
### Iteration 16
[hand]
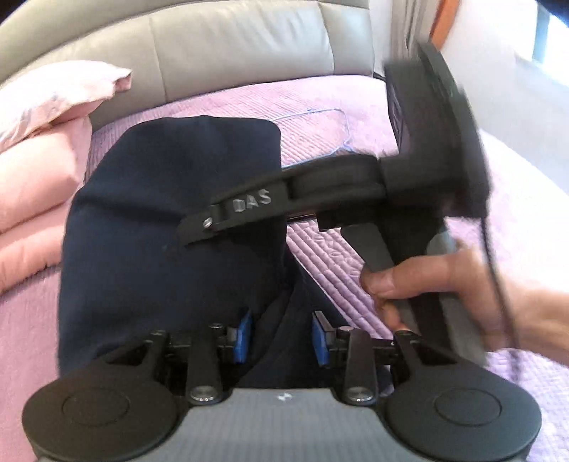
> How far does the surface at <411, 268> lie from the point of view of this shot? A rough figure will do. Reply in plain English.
Maybe 10 centimetres.
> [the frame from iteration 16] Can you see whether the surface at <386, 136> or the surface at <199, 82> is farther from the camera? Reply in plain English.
The surface at <199, 82> sits farther back.

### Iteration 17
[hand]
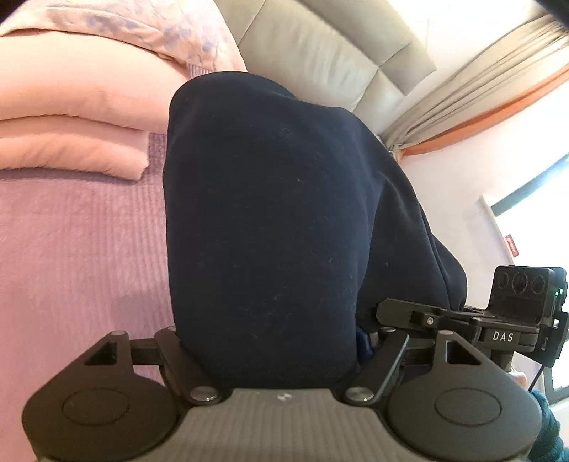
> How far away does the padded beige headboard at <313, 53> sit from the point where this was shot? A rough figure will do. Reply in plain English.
Depth: 77 centimetres.
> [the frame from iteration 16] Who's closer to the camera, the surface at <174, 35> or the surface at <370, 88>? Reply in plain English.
Pretty sure it's the surface at <174, 35>.
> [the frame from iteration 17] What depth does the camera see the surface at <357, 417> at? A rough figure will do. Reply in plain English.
5 centimetres.
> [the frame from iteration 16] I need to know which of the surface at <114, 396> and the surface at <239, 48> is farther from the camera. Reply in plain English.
The surface at <239, 48>, by depth.
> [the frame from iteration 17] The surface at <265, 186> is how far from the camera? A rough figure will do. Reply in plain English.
Depth: 9 centimetres.
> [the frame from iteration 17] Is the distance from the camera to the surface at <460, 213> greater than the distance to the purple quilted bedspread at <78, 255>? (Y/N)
Y
